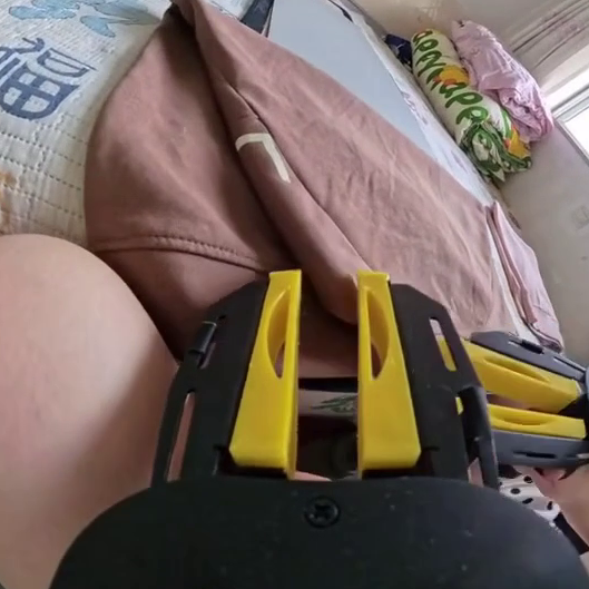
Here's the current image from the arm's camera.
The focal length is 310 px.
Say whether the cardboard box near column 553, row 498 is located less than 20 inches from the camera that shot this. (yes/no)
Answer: Not in frame.
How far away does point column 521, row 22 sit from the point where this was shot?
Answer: 77 inches.
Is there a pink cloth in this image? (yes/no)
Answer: Yes.
